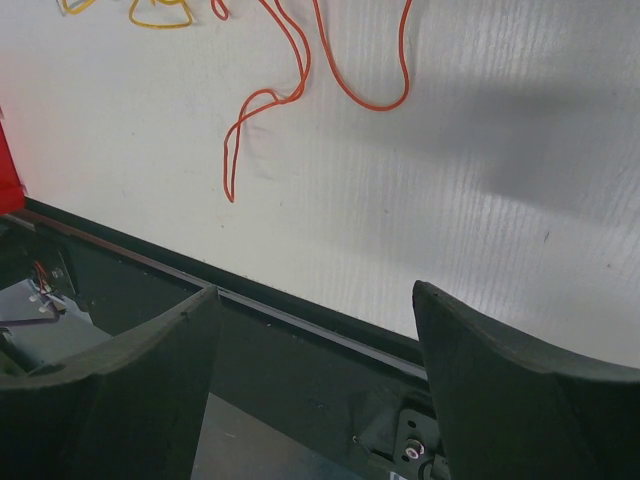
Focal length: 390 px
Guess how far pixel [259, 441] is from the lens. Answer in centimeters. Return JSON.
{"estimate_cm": 40.5}
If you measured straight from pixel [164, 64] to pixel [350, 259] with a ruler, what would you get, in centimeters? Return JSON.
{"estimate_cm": 17.7}
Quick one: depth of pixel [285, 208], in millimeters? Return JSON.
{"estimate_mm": 256}
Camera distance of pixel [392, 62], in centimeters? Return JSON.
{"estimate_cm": 18.3}
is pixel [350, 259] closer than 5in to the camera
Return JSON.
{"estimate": false}
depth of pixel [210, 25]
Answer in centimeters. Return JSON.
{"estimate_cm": 22.5}
